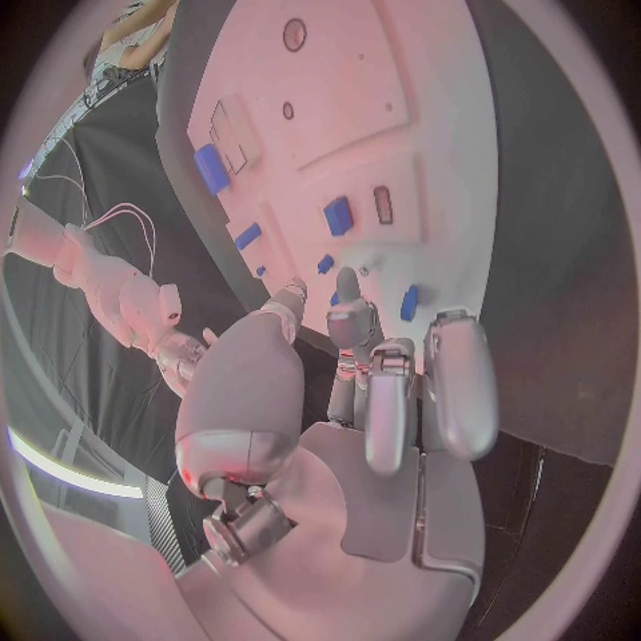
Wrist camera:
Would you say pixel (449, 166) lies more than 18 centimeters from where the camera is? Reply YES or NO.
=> NO
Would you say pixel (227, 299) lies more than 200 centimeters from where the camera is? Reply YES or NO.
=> NO
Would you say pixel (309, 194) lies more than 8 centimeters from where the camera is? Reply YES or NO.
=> YES
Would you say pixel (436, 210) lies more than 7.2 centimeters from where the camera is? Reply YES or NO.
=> YES
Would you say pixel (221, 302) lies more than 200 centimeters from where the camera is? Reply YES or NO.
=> NO
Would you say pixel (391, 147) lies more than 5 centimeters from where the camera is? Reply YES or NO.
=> YES
